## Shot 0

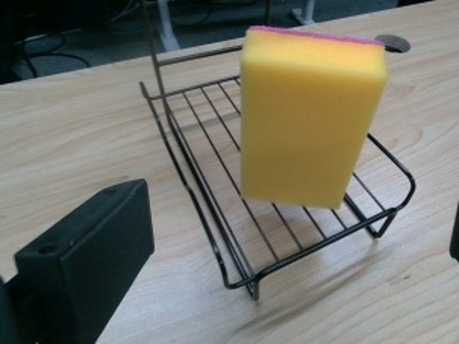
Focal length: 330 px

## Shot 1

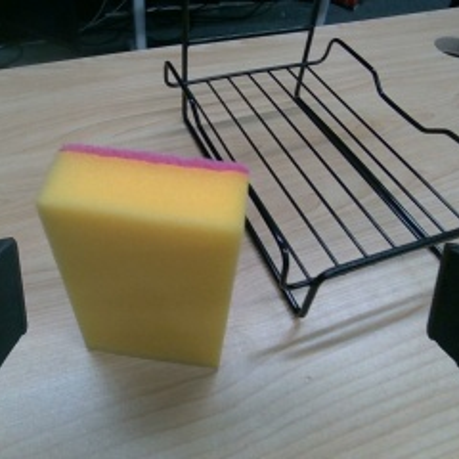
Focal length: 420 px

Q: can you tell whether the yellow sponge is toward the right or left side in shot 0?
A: Right.
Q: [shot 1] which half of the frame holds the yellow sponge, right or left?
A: Left.
